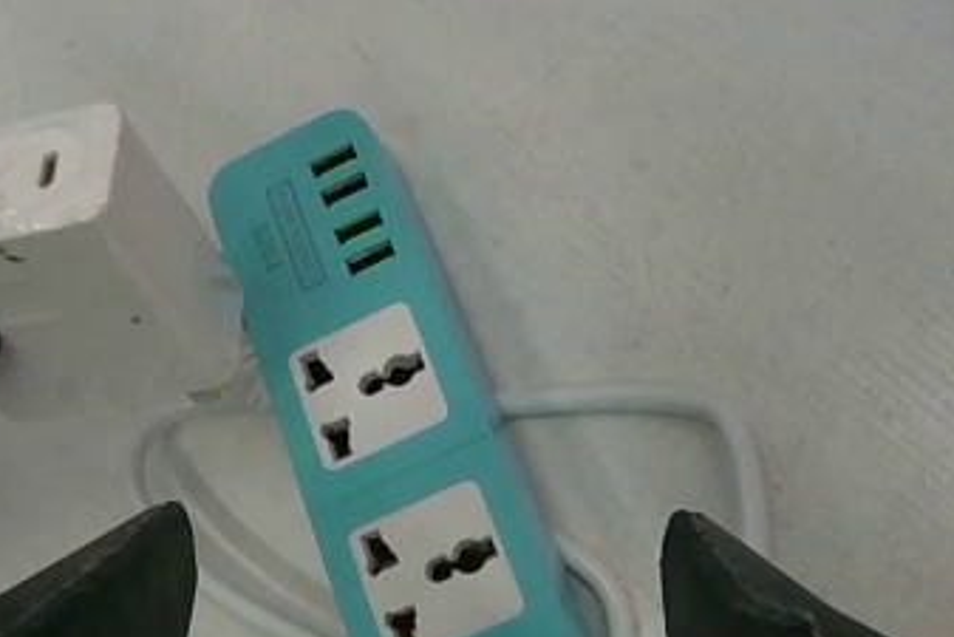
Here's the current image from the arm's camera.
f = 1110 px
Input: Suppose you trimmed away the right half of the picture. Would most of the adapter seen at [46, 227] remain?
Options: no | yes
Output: yes
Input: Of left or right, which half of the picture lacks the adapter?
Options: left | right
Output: right
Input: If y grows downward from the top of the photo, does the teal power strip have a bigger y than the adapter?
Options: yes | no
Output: yes
